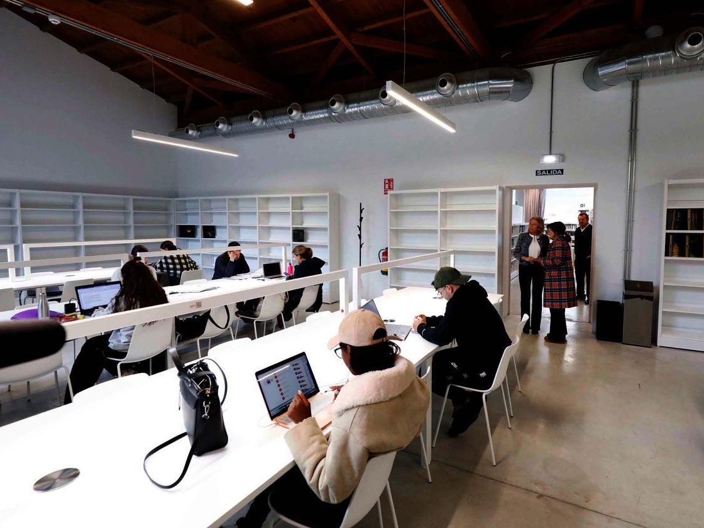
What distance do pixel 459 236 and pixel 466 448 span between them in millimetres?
4098

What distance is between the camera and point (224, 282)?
17.3 feet

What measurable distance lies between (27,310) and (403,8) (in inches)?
198

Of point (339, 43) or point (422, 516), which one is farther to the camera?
point (339, 43)

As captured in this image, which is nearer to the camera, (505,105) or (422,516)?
(422,516)

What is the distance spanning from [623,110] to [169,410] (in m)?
5.92

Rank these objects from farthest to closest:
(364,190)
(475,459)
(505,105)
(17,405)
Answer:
(364,190), (505,105), (17,405), (475,459)

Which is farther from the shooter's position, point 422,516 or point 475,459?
point 475,459

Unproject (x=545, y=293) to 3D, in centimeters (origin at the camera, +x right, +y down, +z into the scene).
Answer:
(240, 36, 524)

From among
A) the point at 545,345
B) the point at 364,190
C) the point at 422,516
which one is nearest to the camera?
the point at 422,516

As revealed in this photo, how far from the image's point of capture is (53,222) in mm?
7970

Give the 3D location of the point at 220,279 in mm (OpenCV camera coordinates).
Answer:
(-1774, 208, 5682)

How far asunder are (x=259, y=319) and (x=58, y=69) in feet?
22.8

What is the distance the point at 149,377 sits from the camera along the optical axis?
2256mm

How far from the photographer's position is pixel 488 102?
605 cm

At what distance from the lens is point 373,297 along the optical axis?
754 cm

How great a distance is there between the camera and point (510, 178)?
19.7ft

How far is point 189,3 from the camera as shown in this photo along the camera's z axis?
582 centimetres

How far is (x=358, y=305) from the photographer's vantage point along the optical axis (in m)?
3.08

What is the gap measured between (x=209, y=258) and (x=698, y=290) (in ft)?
28.3

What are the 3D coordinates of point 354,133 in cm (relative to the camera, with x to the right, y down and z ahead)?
(4, -225, 729)

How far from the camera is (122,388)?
211cm

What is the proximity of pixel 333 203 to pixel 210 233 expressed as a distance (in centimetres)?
329
